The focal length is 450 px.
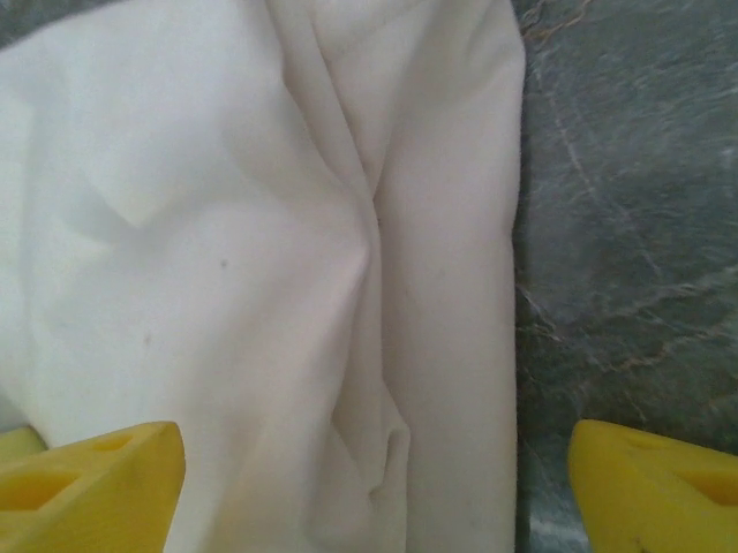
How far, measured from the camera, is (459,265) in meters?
0.101

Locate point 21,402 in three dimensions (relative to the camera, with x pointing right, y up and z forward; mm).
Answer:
(-144, -53, 182)

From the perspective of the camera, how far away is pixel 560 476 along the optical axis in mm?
99

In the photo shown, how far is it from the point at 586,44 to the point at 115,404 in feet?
0.540

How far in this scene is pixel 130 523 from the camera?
0.075 meters

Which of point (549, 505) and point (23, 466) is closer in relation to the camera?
point (23, 466)

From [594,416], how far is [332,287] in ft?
0.203

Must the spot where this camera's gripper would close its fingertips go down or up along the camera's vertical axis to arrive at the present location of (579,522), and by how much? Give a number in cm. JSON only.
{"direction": "down", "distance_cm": 1.9}

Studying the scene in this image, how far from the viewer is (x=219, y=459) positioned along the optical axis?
0.377 ft

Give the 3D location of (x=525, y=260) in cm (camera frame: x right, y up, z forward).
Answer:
(3.3, 0.3, 9.9)

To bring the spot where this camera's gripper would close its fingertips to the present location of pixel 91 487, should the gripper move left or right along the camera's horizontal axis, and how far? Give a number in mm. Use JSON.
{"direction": "left", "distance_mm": 42}

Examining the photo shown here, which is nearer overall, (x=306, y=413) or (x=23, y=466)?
(x=23, y=466)

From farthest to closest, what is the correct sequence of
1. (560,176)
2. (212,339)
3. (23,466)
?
(212,339)
(560,176)
(23,466)

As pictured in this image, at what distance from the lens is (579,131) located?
0.300 feet

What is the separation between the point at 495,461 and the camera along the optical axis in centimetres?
10.0

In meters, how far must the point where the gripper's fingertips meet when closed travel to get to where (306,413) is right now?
0.016

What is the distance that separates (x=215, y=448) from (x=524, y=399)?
7.8 centimetres

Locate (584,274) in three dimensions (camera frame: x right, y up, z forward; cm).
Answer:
(4.4, 0.0, 9.3)

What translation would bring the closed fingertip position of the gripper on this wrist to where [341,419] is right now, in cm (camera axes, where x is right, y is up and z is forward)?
(-0.7, 0.3, 0.6)

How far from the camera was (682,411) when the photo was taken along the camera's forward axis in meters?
0.086

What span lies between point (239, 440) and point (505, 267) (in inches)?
3.00

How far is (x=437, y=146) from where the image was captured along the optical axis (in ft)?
0.334

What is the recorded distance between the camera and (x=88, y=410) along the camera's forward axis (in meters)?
0.156

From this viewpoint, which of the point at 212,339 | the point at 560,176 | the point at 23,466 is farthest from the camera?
the point at 212,339

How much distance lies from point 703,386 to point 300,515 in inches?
3.30
